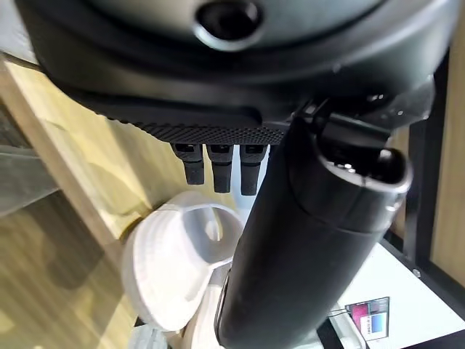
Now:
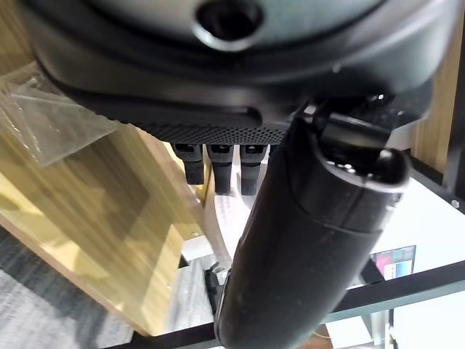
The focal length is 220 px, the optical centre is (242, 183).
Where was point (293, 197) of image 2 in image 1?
on the gripper
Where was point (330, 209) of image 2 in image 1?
on the gripper
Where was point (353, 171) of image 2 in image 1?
on the gripper
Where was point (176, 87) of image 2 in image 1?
on the gripper
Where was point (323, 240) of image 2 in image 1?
on the gripper
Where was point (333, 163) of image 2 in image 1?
on the gripper
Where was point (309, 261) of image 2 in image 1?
on the gripper
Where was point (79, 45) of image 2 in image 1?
on the gripper
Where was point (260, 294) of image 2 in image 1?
on the gripper
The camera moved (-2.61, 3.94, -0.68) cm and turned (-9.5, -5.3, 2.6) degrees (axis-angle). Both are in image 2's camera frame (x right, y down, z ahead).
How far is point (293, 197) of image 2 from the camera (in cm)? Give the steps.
Match in image 1: it moves with the camera, so can't triangulate
Estimated depth: about 6.2 cm
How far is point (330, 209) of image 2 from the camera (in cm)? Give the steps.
Match in image 1: it moves with the camera, so can't triangulate
Estimated depth: about 5.9 cm
